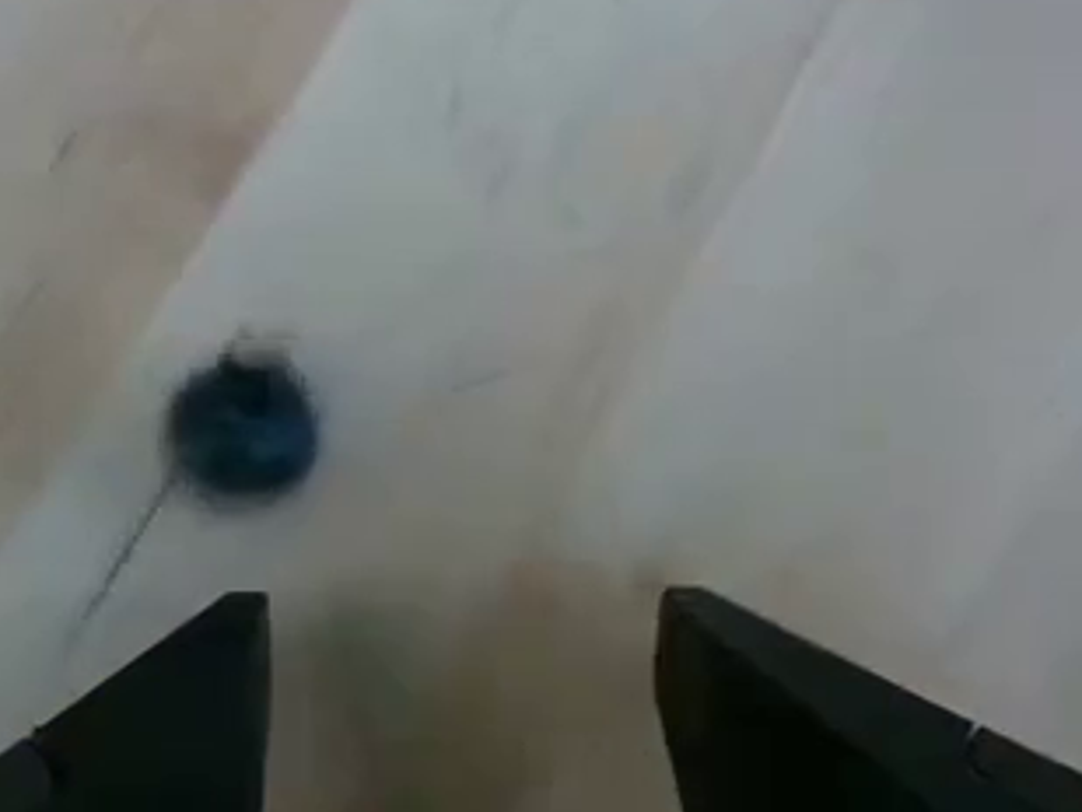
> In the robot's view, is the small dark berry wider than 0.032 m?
Nope.
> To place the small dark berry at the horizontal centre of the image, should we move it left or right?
Right.
